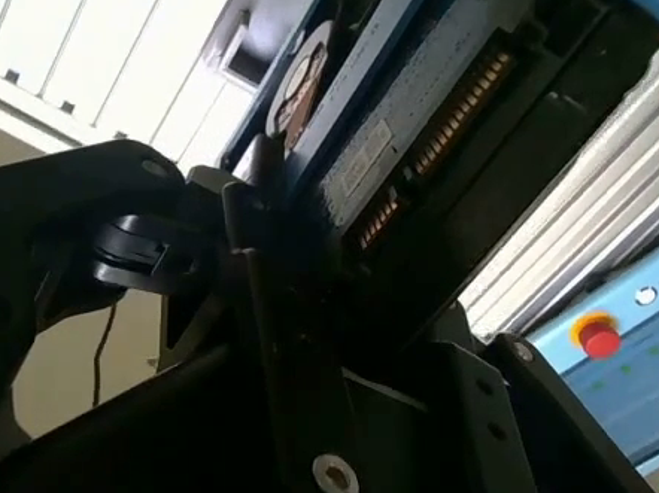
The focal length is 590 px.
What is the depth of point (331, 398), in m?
0.077
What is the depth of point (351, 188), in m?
0.113
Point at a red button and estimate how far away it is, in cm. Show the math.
Pixel: (600, 338)
Edges: (579, 340), (619, 340)
Size in pixels = 619 - 579 = 40 px
True size ≈ 3.0 cm
Distance from the camera = focal length × true size / size in pixels = 590 × 3.0 / 40 = 44.2 cm
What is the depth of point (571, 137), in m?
0.087
